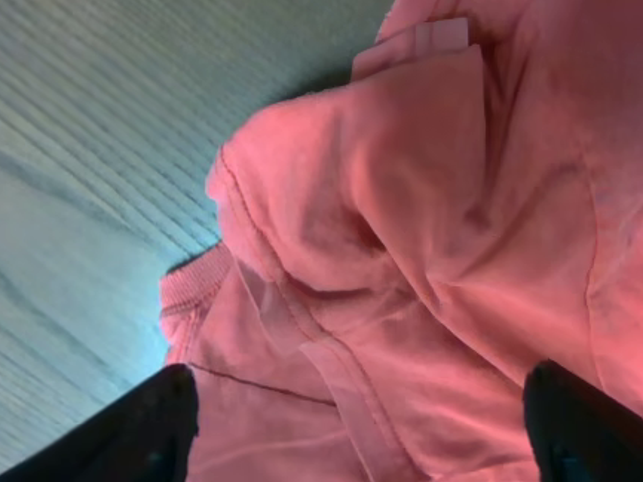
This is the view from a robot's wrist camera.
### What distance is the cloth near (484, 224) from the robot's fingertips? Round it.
10 centimetres.

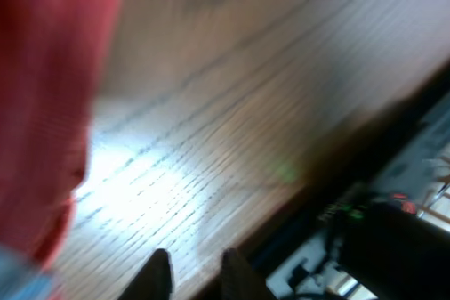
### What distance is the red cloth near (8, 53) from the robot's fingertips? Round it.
11 centimetres.

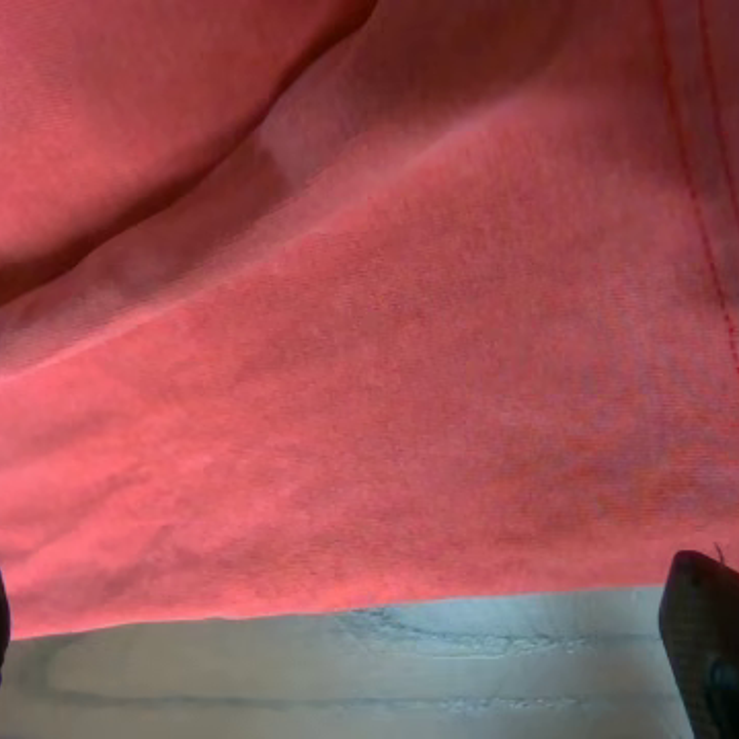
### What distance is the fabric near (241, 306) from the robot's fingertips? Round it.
8 centimetres.

